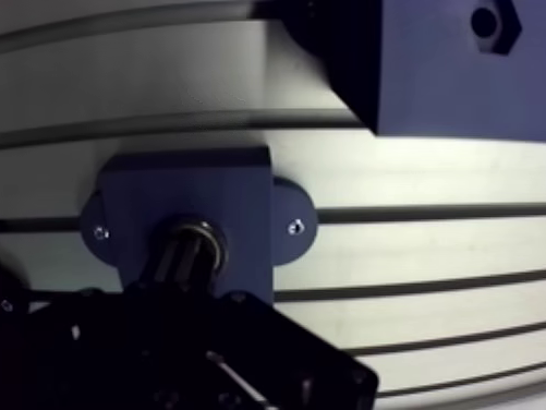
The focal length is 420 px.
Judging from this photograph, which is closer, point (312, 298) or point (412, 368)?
point (312, 298)

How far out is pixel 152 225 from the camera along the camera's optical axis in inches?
7.09

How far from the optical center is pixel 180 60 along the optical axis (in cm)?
17.2

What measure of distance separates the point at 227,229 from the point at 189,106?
0.189ft

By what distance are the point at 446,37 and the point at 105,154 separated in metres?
0.157

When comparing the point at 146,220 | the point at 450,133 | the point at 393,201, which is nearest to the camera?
the point at 450,133

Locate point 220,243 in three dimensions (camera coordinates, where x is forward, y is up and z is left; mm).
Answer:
(180, -17, 23)

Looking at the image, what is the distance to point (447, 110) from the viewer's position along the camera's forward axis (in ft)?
0.381

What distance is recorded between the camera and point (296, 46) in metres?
0.173

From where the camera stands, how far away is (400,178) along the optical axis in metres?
0.202

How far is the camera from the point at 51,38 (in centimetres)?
16.8

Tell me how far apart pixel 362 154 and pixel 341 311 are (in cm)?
9.6

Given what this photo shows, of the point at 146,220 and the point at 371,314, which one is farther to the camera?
the point at 371,314

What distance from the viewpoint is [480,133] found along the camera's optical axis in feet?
0.392

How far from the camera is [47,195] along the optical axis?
19.7 centimetres

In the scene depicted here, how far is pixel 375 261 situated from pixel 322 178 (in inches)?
2.31

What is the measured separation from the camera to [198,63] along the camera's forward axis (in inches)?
6.83

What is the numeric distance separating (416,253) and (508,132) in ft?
0.376

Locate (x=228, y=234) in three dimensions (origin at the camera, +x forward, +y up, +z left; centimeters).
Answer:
(18.4, -1.3, 2.0)

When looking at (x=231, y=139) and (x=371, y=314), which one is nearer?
(x=231, y=139)

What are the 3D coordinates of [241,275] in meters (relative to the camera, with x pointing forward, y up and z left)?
(0.193, -0.033, 0.015)

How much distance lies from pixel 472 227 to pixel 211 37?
0.170 meters

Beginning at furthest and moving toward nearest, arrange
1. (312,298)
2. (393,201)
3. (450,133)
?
(312,298) > (393,201) > (450,133)
